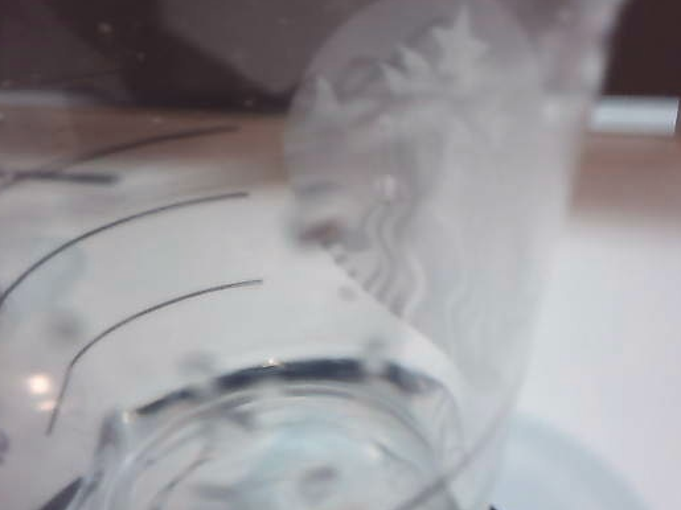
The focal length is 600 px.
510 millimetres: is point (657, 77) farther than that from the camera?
nope

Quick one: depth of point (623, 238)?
About 27.4 centimetres.

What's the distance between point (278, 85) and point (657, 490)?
Just about 29.9 centimetres.

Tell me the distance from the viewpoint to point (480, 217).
Looks like 30.4 centimetres.

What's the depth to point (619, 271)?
25.4 centimetres from the camera.

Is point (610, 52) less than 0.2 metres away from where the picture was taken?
nope

